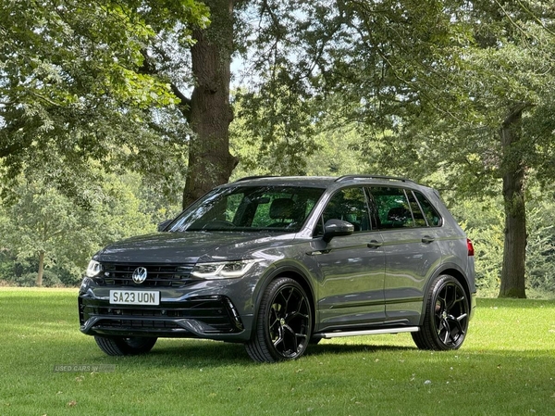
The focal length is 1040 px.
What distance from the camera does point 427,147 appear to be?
37031mm

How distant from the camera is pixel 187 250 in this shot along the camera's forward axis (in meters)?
9.52

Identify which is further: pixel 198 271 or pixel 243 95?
pixel 243 95

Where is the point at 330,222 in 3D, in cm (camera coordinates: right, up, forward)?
(53, -15, 1032)

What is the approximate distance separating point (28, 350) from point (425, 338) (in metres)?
4.40

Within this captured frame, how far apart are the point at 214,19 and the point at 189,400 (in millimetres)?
15130

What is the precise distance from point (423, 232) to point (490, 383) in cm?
366

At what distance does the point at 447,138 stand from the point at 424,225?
2461cm

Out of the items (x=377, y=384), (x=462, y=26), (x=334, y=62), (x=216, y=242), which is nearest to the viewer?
(x=377, y=384)

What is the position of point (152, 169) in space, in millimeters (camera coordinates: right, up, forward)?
(-2660, 825, 22016)

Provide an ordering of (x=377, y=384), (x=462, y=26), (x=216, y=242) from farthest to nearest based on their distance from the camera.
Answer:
(x=462, y=26) > (x=216, y=242) > (x=377, y=384)

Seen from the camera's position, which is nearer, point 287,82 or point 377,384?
point 377,384

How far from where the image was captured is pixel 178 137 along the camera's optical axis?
73.7 feet

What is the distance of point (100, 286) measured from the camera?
982cm

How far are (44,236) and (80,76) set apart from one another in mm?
51174

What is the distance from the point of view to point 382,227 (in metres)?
11.2

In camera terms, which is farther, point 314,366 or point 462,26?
point 462,26

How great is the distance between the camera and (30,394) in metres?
7.76

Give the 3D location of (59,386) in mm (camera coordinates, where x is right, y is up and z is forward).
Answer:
(-1711, -1402, 8148)

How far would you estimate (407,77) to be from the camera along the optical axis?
2161 cm

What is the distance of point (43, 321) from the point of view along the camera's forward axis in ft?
56.4

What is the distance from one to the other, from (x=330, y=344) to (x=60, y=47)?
10415mm

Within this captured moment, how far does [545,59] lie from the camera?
2300cm
